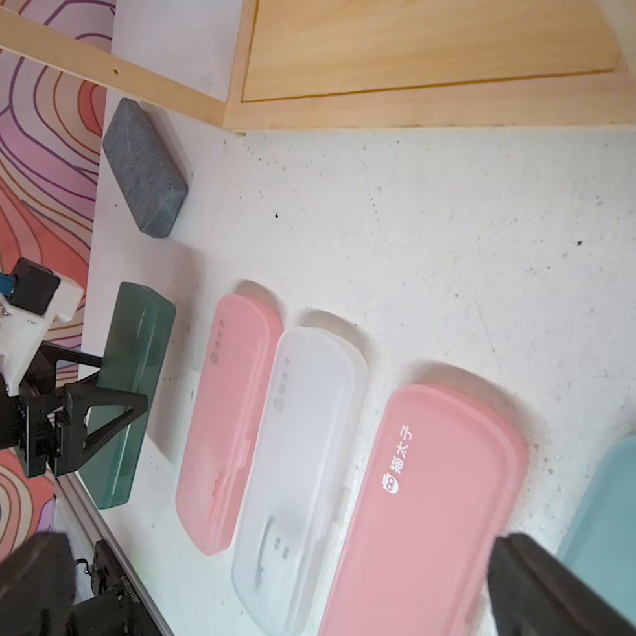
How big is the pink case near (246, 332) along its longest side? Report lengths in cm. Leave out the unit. 22.1
